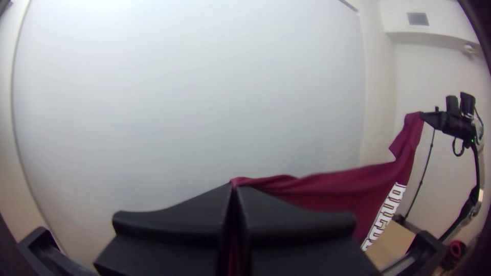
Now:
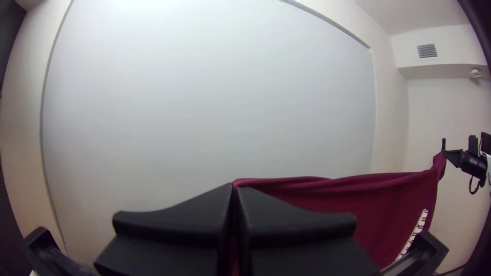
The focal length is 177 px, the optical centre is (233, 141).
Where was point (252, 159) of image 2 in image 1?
[240, 136]
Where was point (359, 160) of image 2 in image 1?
[351, 127]
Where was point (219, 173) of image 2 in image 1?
[206, 156]
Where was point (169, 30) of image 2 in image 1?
[134, 7]
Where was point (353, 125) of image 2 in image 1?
[343, 92]
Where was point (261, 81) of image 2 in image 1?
[243, 50]
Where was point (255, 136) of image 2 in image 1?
[242, 111]
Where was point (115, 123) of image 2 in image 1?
[88, 121]
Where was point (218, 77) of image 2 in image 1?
[194, 51]
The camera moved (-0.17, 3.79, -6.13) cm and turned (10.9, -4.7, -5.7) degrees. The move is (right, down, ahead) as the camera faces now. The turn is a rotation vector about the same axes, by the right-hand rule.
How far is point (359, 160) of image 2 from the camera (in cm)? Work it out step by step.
Match in image 1: (351, 127)
Lens distortion: too large to triangulate
Depth by eye ≈ 88.8 cm
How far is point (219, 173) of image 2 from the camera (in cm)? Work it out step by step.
Match in image 1: (206, 156)
Lens distortion: small
Without the rotation = (206, 156) rotated by (-10.9, 4.7, 5.7) degrees = (217, 188)
Disparity in y = 188 - 173 = 15 px
Pixels from centre = 188 - 141 = 47 px
Depth = (focal length * move down - pixels from centre * move ahead) / disparity = (177 * 3.79 - 47 * (-6.13)) / 15 = (670.83 - (-288.11)) / 15 = 958.94 / 15 = 63.9 cm
